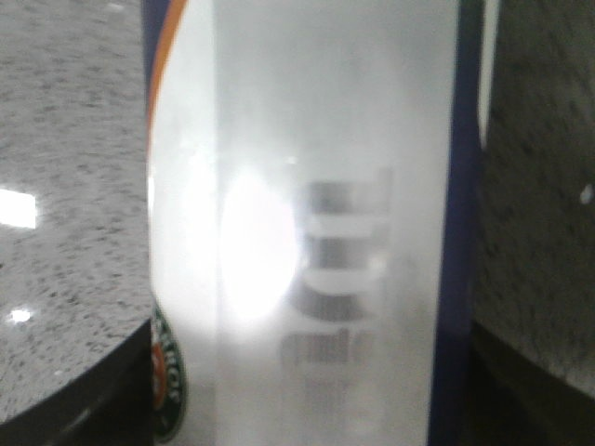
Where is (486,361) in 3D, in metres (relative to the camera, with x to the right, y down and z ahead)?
(0.032, 0.025, 0.077)

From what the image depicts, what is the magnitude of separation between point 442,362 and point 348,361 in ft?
0.051

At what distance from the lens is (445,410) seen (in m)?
0.071

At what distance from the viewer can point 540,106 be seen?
14.7cm

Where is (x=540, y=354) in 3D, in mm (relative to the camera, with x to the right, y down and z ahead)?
(83, 48, 156)

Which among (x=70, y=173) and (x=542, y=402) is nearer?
(x=542, y=402)

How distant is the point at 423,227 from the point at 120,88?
154 millimetres

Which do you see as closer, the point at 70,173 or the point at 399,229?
the point at 399,229

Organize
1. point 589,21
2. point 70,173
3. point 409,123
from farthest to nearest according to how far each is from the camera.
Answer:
point 70,173
point 589,21
point 409,123

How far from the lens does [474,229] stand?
0.072 m

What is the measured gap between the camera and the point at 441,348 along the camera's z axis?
7.2 cm

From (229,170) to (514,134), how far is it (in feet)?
0.388

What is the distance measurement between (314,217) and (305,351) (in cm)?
2.0

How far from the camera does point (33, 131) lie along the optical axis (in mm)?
196

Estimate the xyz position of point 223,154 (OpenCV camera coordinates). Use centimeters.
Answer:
(-1.0, -0.8, 6.6)

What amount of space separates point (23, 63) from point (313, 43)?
0.178m

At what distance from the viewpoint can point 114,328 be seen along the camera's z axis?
19.8 cm

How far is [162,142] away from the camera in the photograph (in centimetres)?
6.9

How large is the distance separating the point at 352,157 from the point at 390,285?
0.066ft

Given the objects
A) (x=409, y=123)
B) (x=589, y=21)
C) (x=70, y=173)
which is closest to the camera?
(x=409, y=123)

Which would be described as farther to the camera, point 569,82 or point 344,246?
point 569,82

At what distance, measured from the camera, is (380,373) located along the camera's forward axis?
7.0cm

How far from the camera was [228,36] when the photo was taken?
0.211ft
